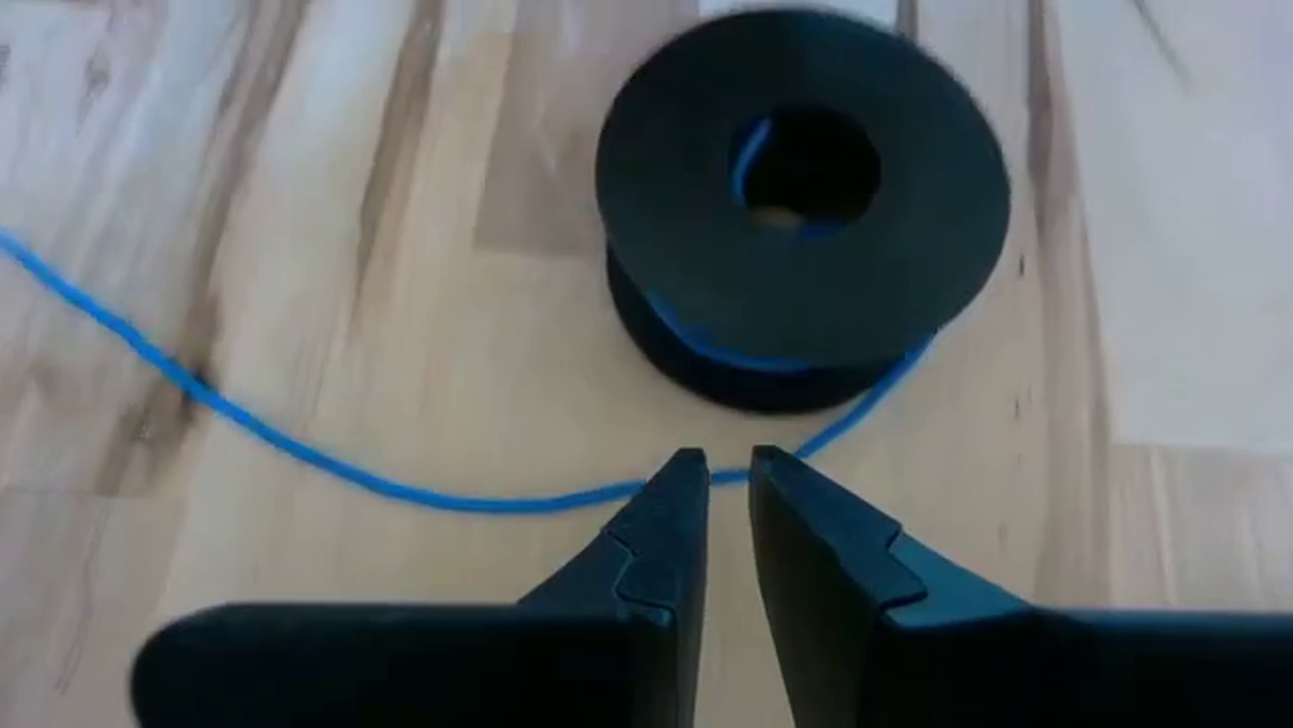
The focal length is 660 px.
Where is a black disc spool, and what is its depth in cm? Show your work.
Pixel: (877, 174)
Edges: (663, 49), (909, 349)
Apparent size = sqrt((909 - 663)**2 + (349 - 49)**2) = 388 px
Actual size ~ 6.2 cm
Distance = focal length * actual size / apparent size = 660 * 6.2 / 388 = 10.5 cm
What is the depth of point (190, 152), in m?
0.14
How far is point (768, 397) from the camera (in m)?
0.12
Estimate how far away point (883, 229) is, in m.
0.10
